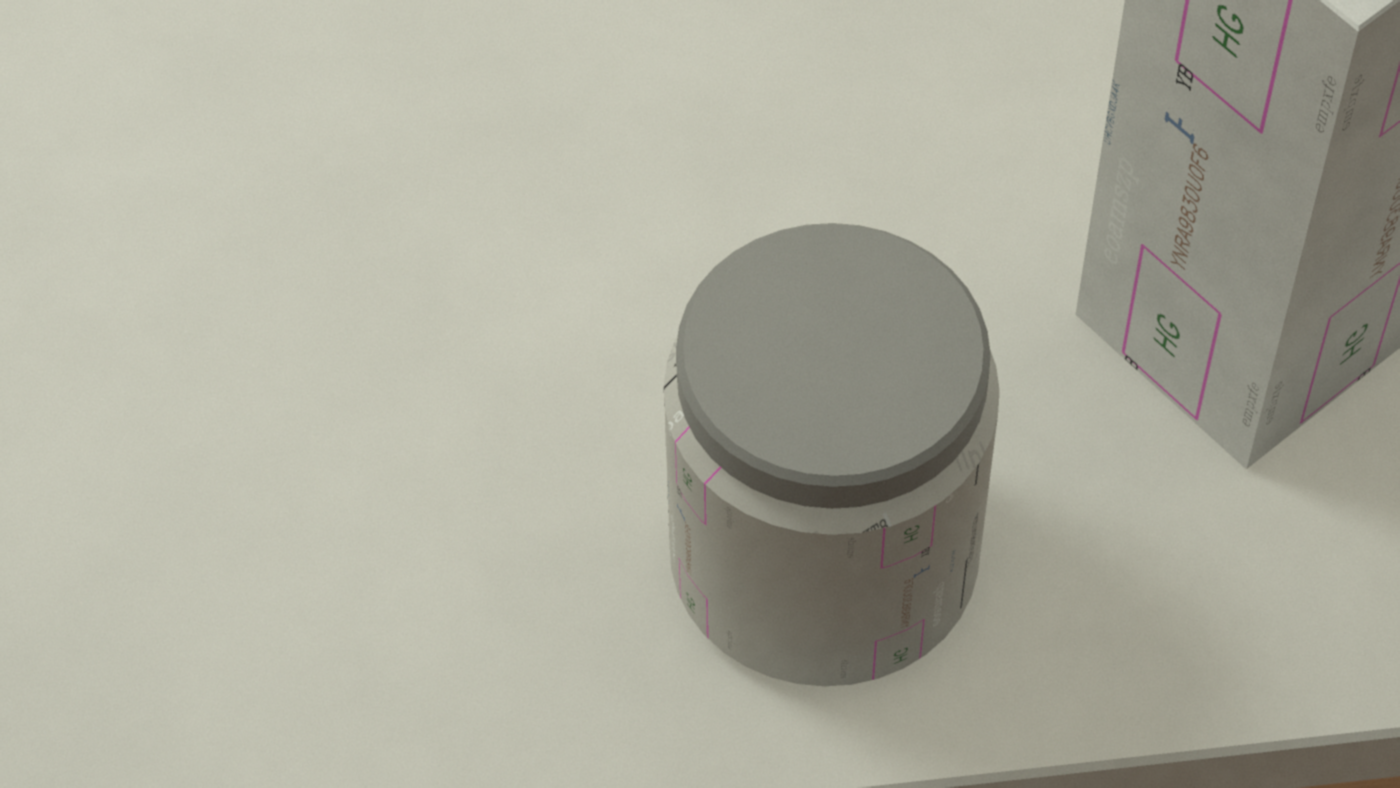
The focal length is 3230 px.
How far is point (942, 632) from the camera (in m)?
0.90
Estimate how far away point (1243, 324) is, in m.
0.89
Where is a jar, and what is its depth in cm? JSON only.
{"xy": [829, 453], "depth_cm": 81.2}
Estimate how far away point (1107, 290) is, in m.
0.94
